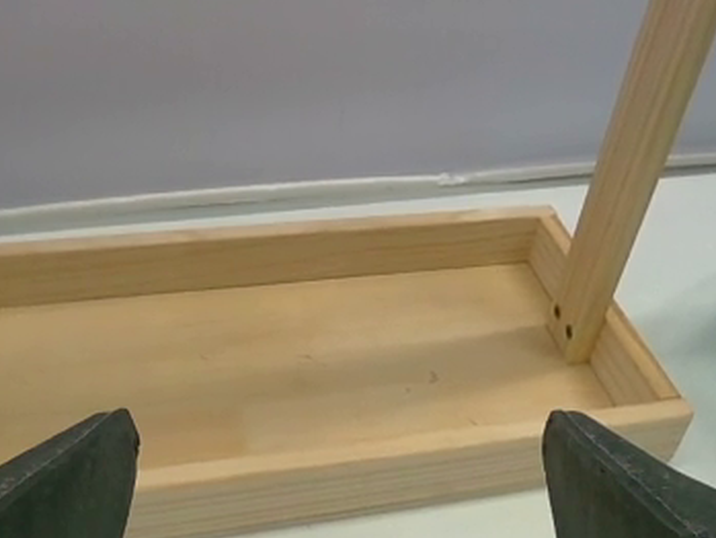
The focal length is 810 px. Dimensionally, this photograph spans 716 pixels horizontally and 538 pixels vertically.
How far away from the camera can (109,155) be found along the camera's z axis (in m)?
0.706

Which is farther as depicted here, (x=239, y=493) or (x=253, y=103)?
(x=253, y=103)

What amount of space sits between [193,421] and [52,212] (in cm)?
29.2

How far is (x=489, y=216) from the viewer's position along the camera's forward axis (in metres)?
0.649

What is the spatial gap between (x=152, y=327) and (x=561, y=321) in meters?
0.299

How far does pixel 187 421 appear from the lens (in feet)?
1.690

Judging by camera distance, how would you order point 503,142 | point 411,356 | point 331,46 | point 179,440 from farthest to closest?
point 503,142 > point 331,46 > point 411,356 > point 179,440

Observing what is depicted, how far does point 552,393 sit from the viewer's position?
56.2 cm

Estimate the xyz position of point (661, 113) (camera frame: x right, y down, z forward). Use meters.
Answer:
(0.171, -0.087, 0.457)

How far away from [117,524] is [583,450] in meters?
0.080

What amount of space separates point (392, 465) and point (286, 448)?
0.085 m

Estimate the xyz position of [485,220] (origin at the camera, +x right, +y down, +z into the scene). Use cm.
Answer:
(10.2, -3.8, 64.7)

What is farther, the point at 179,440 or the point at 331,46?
the point at 331,46

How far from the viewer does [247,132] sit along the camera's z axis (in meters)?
0.726

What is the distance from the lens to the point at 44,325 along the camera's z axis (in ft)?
1.894

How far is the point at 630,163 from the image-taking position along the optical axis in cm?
48.7

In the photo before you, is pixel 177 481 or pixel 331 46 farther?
pixel 331 46

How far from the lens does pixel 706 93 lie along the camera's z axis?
2.743 feet

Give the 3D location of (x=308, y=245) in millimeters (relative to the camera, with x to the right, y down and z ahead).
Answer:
(-38, -17, 621)

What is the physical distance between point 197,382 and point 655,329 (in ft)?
1.174

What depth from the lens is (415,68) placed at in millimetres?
732

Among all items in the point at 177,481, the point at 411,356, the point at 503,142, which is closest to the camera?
the point at 177,481

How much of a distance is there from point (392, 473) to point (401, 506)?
0.033 meters
